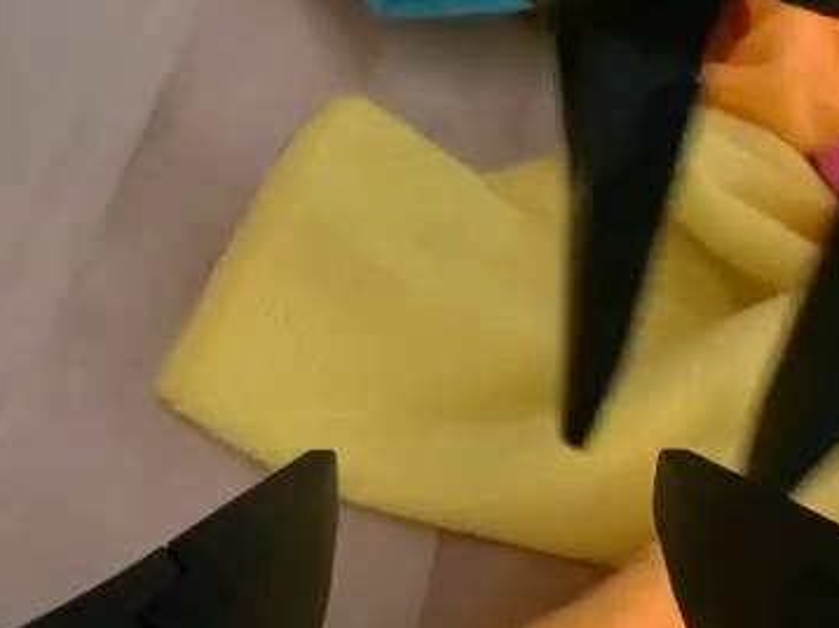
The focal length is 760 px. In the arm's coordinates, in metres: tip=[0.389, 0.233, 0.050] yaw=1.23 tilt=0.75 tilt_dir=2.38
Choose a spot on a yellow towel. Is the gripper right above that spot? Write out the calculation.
Yellow towel: pixel (399, 380)
Where the gripper would land: (378, 518)
Gap right in the picture ≈ 0.001 m
Gap up in the picture ≈ 0.029 m
Picture right, in the arm's axes = (cos(yaw), sin(yaw)) = (cos(1.23), sin(1.23)) = (0.334, 0.942)
Picture up, in the arm's axes = (-sin(yaw), cos(yaw)) = (-0.942, 0.334)
Move = gap right · picture right + gap up · picture up = 0.001 · (0.334, 0.942) + 0.029 · (-0.942, 0.334) = (-0.027, 0.011) m
New position = tip + move = (0.389, 0.233) + (-0.027, 0.011) = (0.362, 0.244) m
Distance to move = √((-0.027)² + 0.011²) = 0.029 m
Lined up (within 0.02 m)? 0.029 ≥ 0.02, so no
